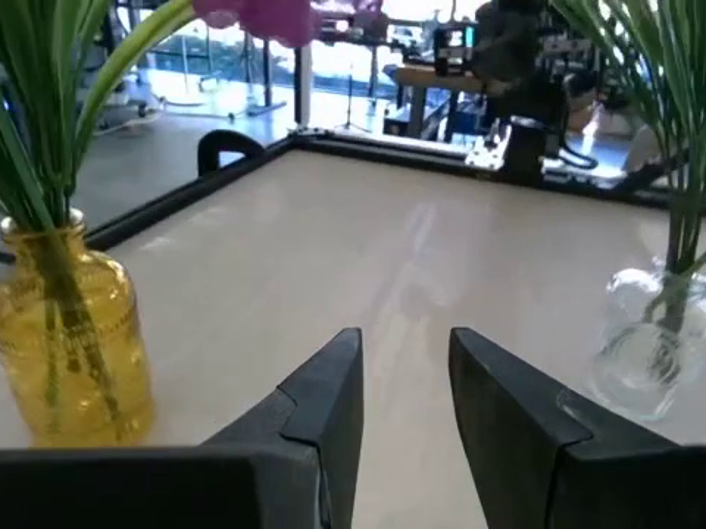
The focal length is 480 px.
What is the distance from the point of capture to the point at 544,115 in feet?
2.110

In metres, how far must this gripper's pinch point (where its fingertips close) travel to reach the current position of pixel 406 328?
0.272

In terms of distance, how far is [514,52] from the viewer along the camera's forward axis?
499mm

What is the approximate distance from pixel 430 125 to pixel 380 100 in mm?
2046

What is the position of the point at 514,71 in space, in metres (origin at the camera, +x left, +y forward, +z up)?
(-0.174, 0.510, 0.209)

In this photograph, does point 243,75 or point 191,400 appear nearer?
point 191,400

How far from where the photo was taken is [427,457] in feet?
0.887

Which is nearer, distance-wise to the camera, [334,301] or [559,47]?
[334,301]

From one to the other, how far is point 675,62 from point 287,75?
14.400 ft

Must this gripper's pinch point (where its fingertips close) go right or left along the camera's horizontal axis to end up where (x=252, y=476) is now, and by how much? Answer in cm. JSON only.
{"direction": "left", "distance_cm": 2.0}

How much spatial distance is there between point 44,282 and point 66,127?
7.4 cm

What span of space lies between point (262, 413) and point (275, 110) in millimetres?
4451

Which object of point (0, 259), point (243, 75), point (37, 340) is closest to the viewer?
point (37, 340)

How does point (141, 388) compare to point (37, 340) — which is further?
point (141, 388)

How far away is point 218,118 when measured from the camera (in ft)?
13.314

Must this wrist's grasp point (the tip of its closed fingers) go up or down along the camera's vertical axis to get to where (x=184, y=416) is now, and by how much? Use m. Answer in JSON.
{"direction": "down", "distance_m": 0.072}

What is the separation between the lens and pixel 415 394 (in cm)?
31.4

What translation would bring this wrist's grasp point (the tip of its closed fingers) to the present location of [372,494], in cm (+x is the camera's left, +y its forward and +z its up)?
(0.2, 13.9, -10.1)

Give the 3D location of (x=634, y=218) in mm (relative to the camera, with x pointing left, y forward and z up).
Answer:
(-371, 616, 61)

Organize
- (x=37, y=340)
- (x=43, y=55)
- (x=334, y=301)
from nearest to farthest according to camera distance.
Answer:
(x=43, y=55), (x=37, y=340), (x=334, y=301)

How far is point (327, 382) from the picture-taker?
7.7cm

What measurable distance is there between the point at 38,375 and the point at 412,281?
0.299m

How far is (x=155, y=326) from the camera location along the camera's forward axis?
35.9 cm

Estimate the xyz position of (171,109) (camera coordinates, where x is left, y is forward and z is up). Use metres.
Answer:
(1.581, 4.173, 1.351)

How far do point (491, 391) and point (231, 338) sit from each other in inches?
11.81

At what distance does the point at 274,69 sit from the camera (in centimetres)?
428.5

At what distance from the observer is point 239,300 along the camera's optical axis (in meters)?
0.397
